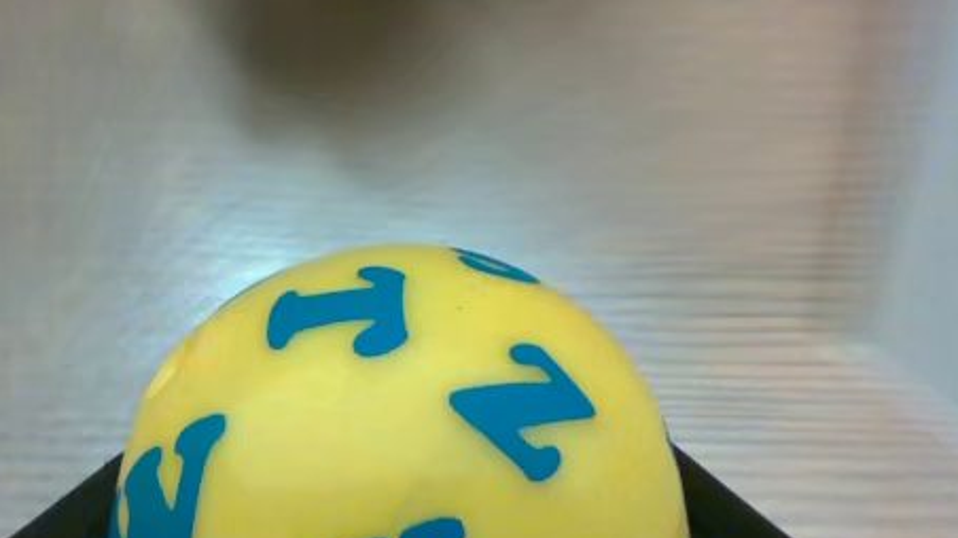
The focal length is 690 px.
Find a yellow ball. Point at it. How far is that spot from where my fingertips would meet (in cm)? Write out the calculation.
Where the fingertips would meet: pixel (386, 448), depth ≈ 9.5 cm
Yellow ball: pixel (399, 433), depth ≈ 6.0 cm
Forward = object depth − fingertip depth = 6.0 − 9.5 = -3.5 cm
Right of the fingertips ≈ 0.1 cm
Down from the fingertips ≈ -1.4 cm
Total distance = √(forward² + right² + down²) = √((-3.5)² + 0.1² + (-1.4)²) = 3.8 cm
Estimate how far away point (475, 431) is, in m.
0.061
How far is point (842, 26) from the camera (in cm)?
16.4
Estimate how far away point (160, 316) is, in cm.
17.6
